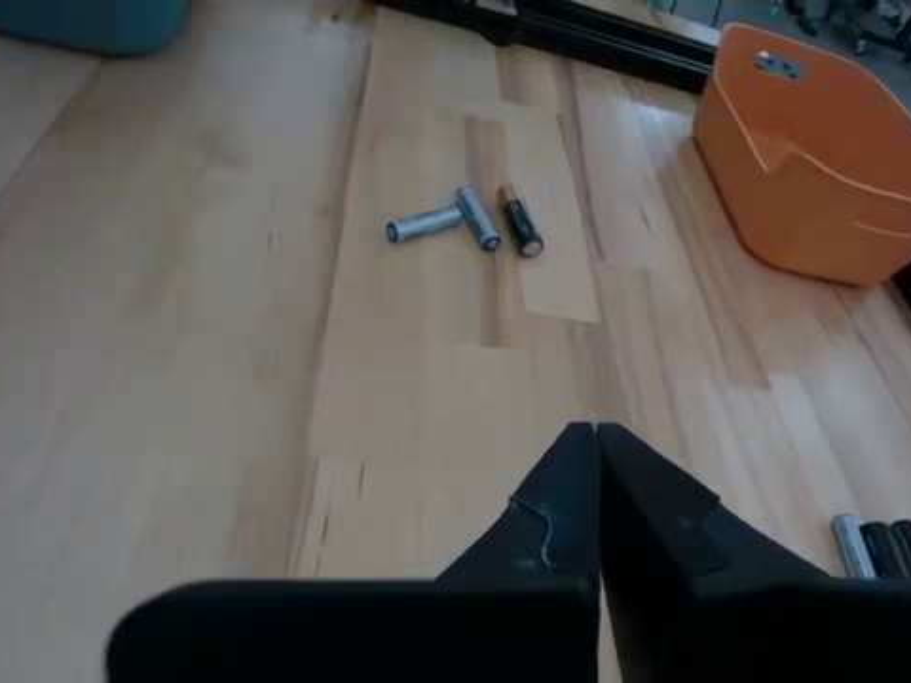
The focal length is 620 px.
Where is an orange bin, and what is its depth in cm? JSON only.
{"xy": [843, 188], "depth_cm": 34.5}
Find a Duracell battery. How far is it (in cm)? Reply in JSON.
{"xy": [522, 230], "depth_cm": 33.3}
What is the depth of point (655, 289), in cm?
35.3
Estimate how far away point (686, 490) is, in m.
0.078
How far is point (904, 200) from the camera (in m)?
0.349
